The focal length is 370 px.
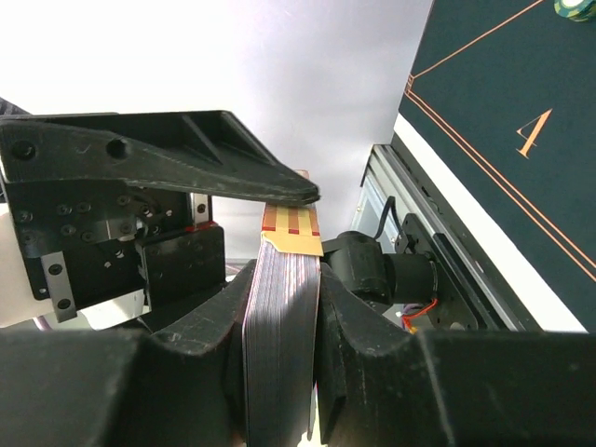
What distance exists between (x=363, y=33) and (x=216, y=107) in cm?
25.3

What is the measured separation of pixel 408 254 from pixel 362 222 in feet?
0.875

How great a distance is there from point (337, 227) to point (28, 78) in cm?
58.4

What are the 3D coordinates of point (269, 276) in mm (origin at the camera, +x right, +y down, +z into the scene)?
(-7, 15, 103)

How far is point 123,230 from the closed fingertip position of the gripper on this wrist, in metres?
0.092

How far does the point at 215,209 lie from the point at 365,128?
1.029ft

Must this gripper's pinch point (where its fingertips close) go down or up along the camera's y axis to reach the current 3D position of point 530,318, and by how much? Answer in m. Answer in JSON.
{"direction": "down", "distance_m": 0.067}

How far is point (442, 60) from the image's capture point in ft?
1.520

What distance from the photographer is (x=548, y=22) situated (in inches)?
12.13

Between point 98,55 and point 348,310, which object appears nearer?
point 348,310

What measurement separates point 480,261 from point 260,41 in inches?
16.61

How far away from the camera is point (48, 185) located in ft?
0.515

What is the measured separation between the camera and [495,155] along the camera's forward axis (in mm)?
364

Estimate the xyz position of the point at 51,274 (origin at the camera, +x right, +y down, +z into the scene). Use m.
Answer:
(-0.118, 0.025, 0.175)

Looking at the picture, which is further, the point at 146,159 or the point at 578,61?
the point at 578,61

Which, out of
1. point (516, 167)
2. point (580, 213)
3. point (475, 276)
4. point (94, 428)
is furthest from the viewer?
point (475, 276)

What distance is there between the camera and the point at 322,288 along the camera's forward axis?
0.365 feet

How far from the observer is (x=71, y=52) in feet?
1.667

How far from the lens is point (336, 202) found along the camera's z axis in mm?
742

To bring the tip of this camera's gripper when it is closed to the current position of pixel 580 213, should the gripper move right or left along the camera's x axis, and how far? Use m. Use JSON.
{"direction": "right", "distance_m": 0.218}

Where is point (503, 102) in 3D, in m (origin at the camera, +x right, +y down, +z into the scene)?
(0.204, -0.117, 0.357)

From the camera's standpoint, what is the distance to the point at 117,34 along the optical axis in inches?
19.83

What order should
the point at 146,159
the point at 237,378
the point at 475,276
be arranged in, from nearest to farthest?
the point at 237,378
the point at 146,159
the point at 475,276

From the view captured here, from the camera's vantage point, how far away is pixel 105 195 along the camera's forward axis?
0.174 metres

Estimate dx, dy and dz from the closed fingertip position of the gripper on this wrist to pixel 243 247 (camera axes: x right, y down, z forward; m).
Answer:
(-0.106, 0.033, 0.615)

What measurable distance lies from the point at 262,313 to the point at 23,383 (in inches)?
2.35

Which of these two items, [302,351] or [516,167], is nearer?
[302,351]
